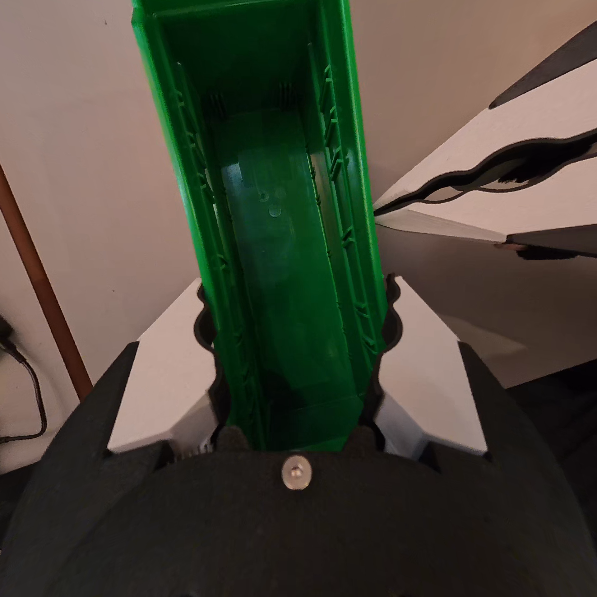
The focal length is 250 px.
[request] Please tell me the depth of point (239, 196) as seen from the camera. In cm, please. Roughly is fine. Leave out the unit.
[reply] 21
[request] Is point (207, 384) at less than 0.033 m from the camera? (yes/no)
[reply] No
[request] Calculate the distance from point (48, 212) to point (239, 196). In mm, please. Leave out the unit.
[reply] 214
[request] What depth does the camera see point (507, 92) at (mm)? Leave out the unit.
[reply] 106
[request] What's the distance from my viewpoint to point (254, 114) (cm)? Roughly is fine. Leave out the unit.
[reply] 21
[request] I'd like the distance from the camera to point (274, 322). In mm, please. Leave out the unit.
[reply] 207
